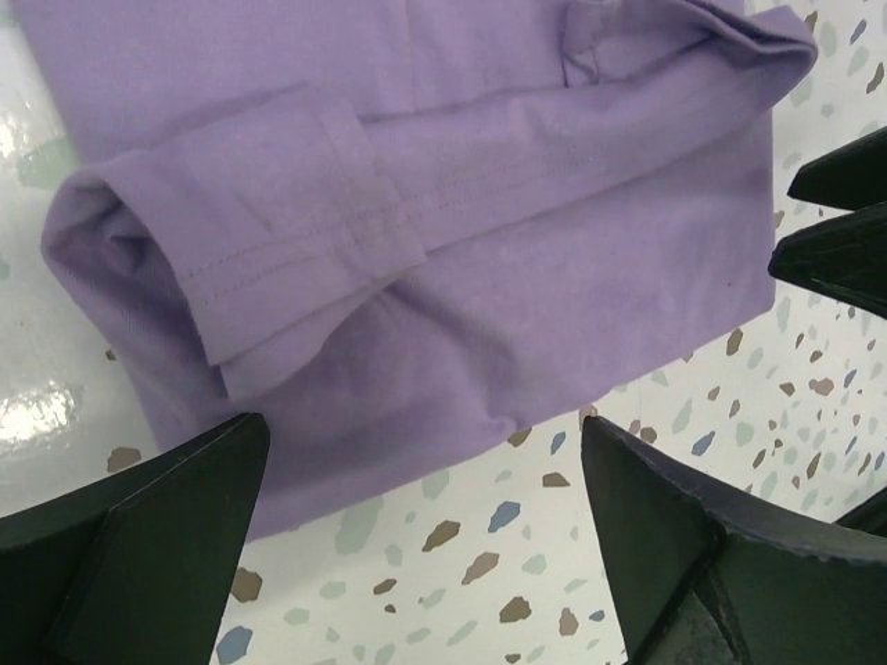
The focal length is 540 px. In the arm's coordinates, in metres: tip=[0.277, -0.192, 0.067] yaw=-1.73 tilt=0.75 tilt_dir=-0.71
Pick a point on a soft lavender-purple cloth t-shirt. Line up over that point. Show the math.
Soft lavender-purple cloth t-shirt: pixel (395, 227)
Going straight down, the gripper lands at: (373, 384)
Error right in the picture ≈ 0.006 m
Error up in the picture ≈ 0.053 m
Picture right, in the arm's axes = (cos(yaw), sin(yaw)) = (cos(-1.73), sin(-1.73)) = (-0.159, -0.987)
Picture up, in the arm's axes = (-sin(yaw), cos(yaw)) = (0.987, -0.159)
Move = error right · picture right + error up · picture up = 0.006 · (-0.159, -0.987) + 0.053 · (0.987, -0.159) = (0.051, -0.014) m
Goal = tip + move = (0.277, -0.192) + (0.051, -0.014) = (0.328, -0.206) m
Distance to move = √(0.051² + (-0.014)²) = 0.053 m
Lined up before moving (within 0.02 m)? 0.053 ≥ 0.02, so no
